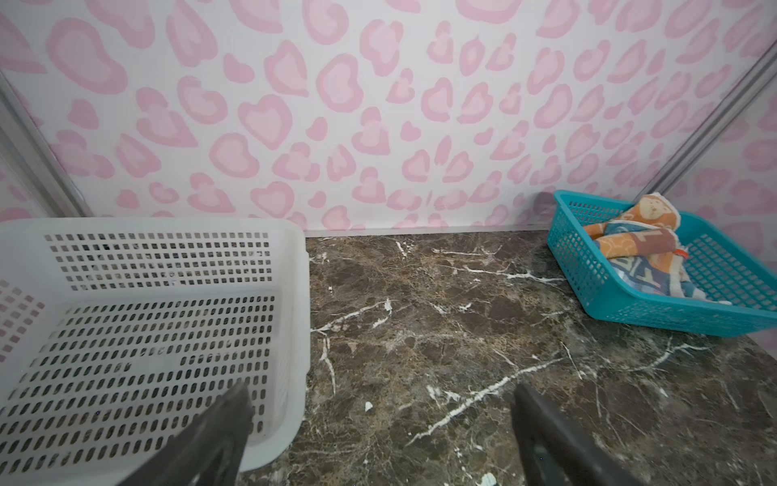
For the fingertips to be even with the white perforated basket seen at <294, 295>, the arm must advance 18.3 cm.
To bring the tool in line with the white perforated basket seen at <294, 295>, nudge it left.
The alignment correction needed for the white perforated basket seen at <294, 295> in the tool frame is 8.8 cm to the left and 9.5 cm down.
